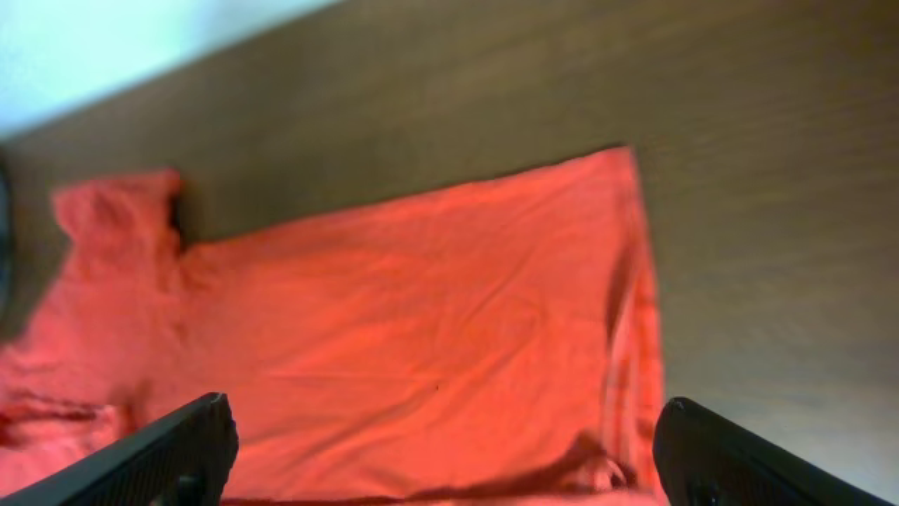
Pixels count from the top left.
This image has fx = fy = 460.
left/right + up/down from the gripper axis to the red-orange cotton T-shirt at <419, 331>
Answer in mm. Left by 23 mm, down by 141 mm.
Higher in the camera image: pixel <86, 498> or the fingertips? The fingertips.
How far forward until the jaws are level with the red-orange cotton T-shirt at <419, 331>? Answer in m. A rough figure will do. 0.24 m.
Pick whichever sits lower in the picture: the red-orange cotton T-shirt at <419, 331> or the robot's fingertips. The robot's fingertips.
